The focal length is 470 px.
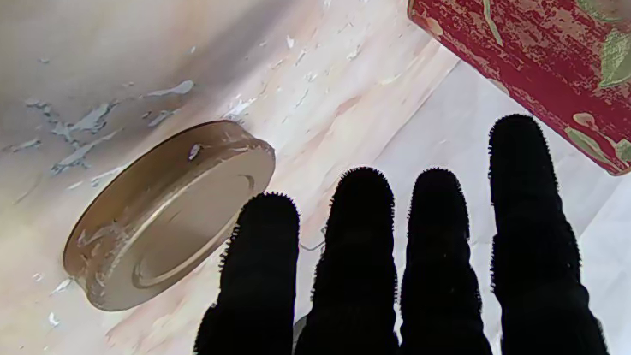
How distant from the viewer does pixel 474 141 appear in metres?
0.543

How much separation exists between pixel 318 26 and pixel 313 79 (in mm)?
43

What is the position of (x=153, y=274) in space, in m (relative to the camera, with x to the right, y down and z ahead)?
(-0.065, 0.040, 0.215)

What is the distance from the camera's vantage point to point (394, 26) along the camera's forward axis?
295 millimetres

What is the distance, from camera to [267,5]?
17.3 centimetres

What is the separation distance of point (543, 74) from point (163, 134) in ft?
0.633

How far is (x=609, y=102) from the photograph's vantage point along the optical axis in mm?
221

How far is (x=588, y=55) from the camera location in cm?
22.0

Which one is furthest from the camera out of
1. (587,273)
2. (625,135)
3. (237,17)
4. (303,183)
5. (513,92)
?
(587,273)

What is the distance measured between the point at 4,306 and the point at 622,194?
54.7cm

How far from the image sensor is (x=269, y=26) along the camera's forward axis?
18.5cm

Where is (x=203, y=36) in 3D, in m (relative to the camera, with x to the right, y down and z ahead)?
(-0.036, -0.047, 0.160)

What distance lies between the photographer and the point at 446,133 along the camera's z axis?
55.7 cm

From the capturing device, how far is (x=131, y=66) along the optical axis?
14.6 centimetres

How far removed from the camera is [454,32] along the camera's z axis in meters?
0.268

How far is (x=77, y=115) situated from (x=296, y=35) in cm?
9.5

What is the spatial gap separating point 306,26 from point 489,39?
11.5 cm

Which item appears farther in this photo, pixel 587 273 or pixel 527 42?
pixel 587 273

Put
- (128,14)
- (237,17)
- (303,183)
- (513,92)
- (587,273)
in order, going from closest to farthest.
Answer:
(128,14) → (237,17) → (513,92) → (303,183) → (587,273)

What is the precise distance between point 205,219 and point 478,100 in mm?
437

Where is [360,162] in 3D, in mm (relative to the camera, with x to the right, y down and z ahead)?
(49, -17, 496)

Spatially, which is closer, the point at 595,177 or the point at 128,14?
the point at 128,14

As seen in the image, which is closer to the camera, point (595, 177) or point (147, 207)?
point (147, 207)
